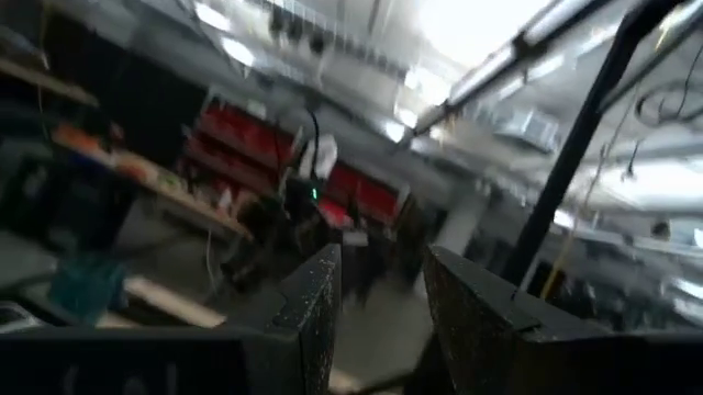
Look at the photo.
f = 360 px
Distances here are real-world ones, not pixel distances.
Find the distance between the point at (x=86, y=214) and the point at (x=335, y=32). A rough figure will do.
2.8 meters

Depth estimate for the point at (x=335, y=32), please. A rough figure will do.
3.6 meters

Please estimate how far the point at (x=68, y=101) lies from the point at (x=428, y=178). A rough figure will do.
4.1 meters

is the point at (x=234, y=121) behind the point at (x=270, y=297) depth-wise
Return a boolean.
true

